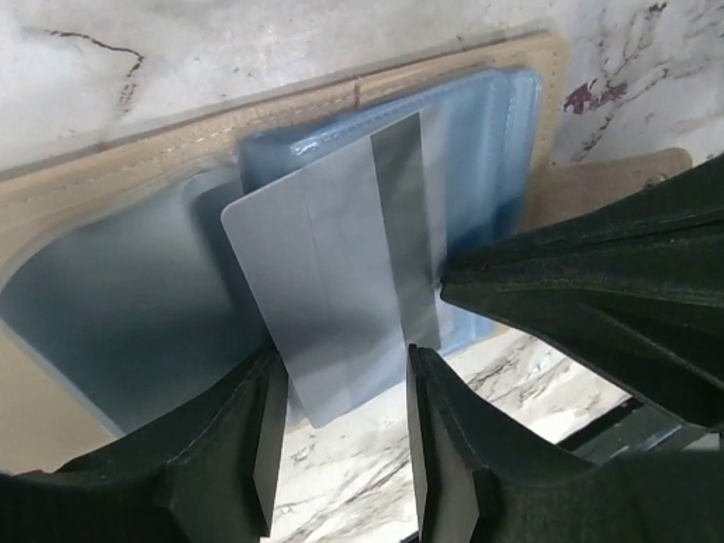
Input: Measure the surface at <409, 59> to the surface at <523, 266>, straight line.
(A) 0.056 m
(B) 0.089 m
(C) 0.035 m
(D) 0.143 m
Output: (A) 0.056 m
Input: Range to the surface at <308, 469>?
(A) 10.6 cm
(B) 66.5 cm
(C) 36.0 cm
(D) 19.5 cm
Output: (D) 19.5 cm
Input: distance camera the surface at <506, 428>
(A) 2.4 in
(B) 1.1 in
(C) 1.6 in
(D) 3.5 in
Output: (D) 3.5 in
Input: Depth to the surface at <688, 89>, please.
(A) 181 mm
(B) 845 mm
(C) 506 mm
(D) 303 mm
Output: (A) 181 mm
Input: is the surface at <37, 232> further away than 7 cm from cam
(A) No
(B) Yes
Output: (B) Yes
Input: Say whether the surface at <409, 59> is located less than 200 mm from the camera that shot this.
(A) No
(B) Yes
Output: (B) Yes
